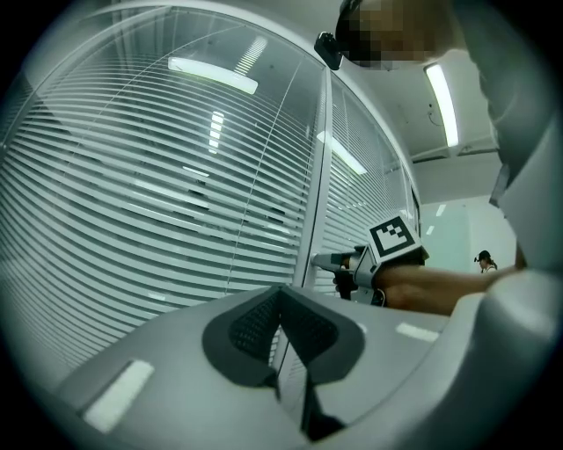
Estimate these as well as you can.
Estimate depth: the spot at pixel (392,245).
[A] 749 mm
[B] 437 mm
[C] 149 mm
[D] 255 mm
C

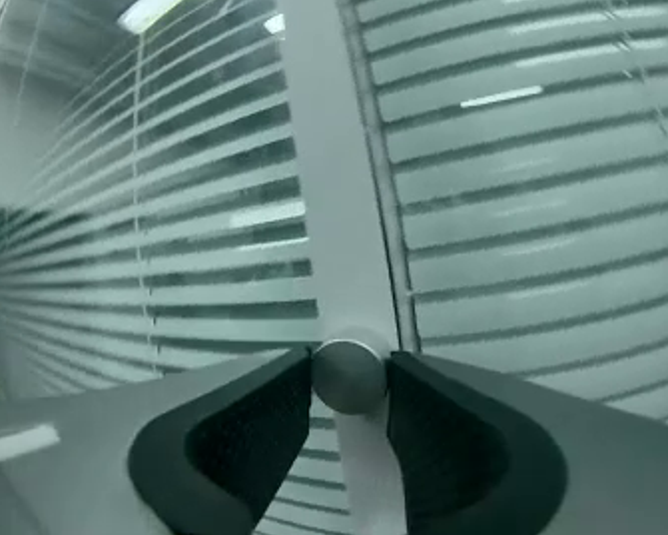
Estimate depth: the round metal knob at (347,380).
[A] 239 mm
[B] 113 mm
B

